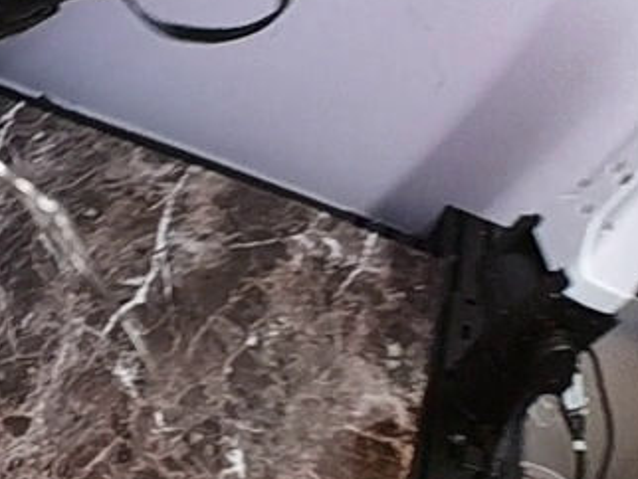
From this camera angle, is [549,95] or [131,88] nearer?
[549,95]

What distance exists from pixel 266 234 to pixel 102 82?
0.826ft

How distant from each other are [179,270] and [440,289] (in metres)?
0.219

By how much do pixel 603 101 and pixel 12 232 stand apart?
0.497m

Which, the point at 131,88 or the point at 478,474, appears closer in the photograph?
the point at 478,474

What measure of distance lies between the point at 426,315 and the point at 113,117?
0.378 metres

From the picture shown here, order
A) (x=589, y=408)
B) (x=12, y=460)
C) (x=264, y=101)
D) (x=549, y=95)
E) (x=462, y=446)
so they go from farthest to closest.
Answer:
(x=264, y=101), (x=549, y=95), (x=589, y=408), (x=462, y=446), (x=12, y=460)

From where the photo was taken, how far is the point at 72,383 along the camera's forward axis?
40.2 cm

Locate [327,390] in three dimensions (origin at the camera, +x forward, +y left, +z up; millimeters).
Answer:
(460, -7, -103)

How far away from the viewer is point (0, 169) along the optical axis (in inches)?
20.17

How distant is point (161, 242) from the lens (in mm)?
510

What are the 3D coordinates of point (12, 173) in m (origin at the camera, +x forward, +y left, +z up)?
(0.512, 0.248, 0.054)

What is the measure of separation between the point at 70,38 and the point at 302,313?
0.363m

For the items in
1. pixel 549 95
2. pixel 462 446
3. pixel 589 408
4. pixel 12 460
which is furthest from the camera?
pixel 549 95

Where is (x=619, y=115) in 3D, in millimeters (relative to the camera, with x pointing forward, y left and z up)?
(557, -267, 106)

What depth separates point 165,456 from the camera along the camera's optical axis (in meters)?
0.388

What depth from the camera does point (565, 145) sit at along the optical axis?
58.7cm

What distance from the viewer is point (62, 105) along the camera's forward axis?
0.675 meters

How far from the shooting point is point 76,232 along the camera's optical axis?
489 millimetres

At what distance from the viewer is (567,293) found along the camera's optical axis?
361 millimetres

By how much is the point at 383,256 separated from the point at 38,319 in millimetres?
286

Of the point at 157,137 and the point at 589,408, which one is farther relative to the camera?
the point at 157,137

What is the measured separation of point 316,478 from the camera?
409mm
